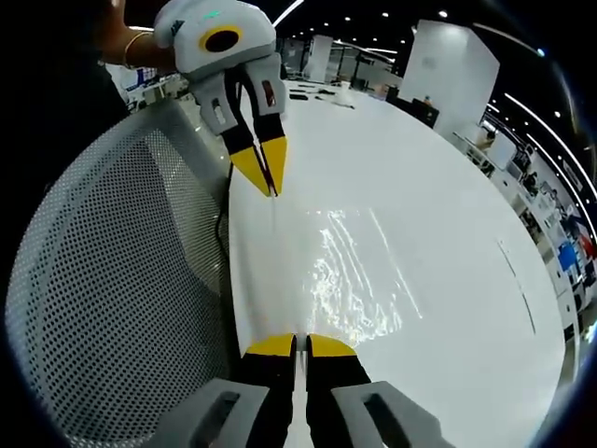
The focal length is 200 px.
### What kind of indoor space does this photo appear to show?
An office or lab

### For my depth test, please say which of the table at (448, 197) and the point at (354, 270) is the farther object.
the table

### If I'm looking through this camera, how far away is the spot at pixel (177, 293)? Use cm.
14.3 cm

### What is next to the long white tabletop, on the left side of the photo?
A grey mesh surface

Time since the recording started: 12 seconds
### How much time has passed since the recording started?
12 seconds

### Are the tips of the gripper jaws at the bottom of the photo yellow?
Yes, they are yellow

